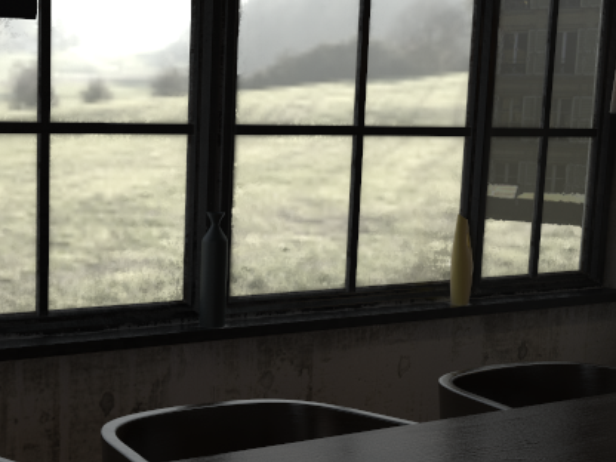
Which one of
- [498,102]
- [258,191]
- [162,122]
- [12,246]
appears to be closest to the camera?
[12,246]

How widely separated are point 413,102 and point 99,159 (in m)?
1.26

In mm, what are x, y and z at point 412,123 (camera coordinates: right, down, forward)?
(349, -362, 4618)

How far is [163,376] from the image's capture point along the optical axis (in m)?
3.92

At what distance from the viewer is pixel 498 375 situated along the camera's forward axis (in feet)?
11.9

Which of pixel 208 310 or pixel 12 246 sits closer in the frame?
pixel 12 246

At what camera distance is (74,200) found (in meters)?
3.79

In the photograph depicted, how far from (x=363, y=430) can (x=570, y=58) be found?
2.50 meters

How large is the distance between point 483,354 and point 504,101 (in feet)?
2.99

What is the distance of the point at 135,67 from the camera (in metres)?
3.88

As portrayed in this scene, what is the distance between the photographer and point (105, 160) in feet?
12.6

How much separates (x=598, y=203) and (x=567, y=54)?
60cm

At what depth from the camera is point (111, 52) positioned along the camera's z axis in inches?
150

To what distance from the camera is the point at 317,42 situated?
4.31 meters

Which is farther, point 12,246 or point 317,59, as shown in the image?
point 317,59

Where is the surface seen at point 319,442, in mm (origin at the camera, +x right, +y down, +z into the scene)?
(23, 430, 2677)

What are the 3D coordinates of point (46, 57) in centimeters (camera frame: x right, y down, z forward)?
(-73, -49, 368)

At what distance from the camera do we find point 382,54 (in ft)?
14.7

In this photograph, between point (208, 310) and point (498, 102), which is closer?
point (208, 310)

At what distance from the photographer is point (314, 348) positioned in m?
4.30

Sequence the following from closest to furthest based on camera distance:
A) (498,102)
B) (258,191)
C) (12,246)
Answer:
(12,246) → (258,191) → (498,102)

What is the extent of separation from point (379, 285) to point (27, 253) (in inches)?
54.5

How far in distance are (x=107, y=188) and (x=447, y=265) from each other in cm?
146
